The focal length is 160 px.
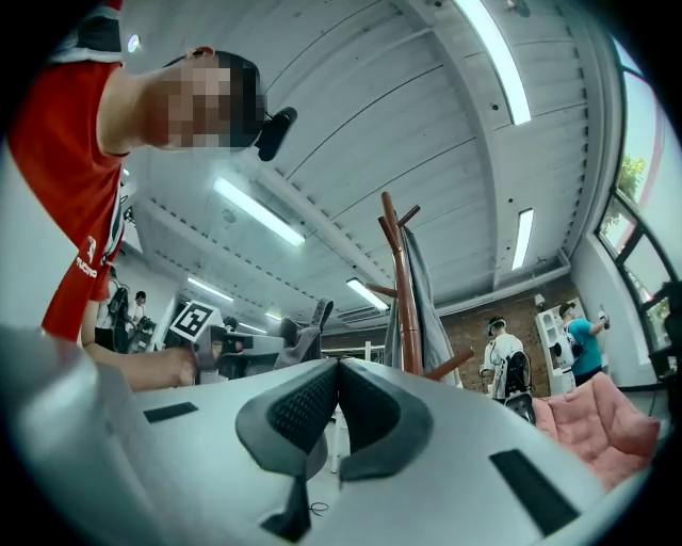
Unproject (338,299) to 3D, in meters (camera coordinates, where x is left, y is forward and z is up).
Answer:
(0.078, 3.846, -0.664)

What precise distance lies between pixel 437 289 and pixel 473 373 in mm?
1890

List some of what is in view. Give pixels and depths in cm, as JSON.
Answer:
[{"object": "stand", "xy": [406, 309], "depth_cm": 28.9}]

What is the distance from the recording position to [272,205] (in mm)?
1890

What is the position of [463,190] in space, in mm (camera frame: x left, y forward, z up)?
(-1380, 1463, 925)

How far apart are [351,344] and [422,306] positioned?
4.603 metres

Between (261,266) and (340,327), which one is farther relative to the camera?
(340,327)

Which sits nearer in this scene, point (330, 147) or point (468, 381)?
point (330, 147)

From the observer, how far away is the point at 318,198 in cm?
179.4

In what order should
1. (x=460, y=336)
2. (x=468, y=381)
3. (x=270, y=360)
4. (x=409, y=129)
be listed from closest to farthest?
(x=270, y=360) → (x=409, y=129) → (x=468, y=381) → (x=460, y=336)

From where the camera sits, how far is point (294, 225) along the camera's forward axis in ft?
7.019

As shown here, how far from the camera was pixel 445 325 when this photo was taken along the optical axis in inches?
126.73

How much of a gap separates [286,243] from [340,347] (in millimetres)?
3534

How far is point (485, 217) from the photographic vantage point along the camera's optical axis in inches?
65.35

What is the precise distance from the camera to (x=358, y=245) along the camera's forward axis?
2.360m

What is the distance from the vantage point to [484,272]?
8.320 feet

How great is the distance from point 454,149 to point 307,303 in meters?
4.149

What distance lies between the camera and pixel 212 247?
8.434 feet
